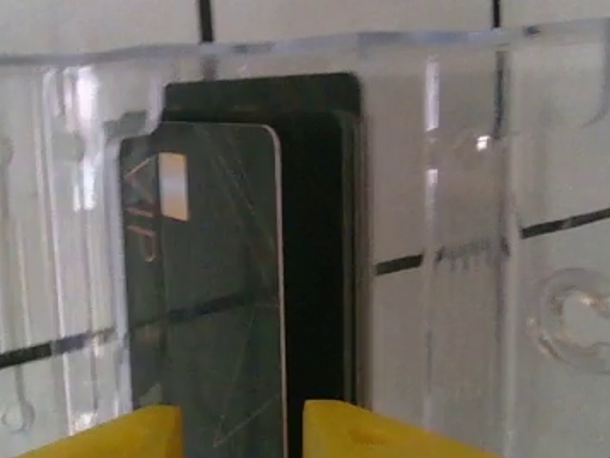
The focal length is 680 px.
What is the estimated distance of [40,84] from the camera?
0.142 metres

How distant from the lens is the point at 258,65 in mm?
171

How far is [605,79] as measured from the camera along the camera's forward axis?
24.6cm

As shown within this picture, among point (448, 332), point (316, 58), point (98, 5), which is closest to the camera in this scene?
point (98, 5)

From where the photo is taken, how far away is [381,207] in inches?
7.92

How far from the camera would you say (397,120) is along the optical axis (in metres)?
0.198

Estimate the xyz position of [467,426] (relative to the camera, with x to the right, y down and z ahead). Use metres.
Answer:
(0.053, 0.065, 0.235)

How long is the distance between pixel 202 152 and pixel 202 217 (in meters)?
0.011

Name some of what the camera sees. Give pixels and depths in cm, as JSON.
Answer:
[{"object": "card", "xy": [211, 337], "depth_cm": 11.1}, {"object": "tray", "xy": [569, 200], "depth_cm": 24.5}]

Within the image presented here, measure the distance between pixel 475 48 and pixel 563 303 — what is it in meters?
0.099

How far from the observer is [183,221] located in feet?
0.368

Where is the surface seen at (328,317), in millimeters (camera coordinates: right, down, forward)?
(3, 12, 98)

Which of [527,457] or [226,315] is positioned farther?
[527,457]

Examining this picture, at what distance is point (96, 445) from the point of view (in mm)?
77

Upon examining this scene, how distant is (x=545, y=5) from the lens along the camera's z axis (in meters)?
0.224

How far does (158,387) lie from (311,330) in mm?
43

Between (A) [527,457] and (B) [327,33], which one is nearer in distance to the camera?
(B) [327,33]
